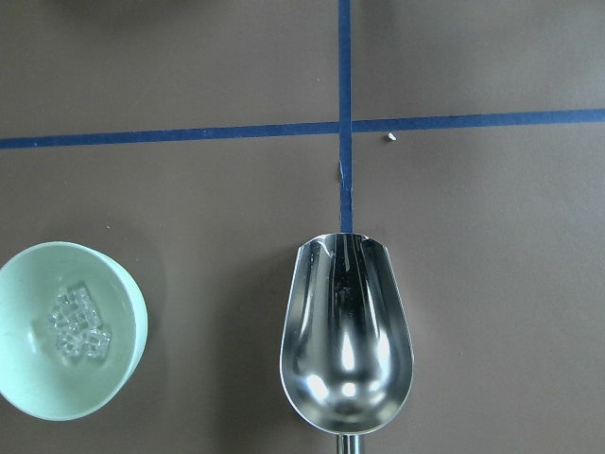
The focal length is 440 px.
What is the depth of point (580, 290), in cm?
33.7
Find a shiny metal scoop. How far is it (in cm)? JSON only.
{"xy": [345, 350], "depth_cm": 32.9}
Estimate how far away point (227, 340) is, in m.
0.373
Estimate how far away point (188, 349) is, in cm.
37.8
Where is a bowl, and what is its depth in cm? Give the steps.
Pixel: (25, 377)
Opposite edges: (74, 243), (74, 419)
Span in the image = 419 - 243 = 176 px
Physical span ≈ 13.4 cm
Distance = focal length * physical span / span in the image = 440 * 13.4 / 176 = 33.5 cm
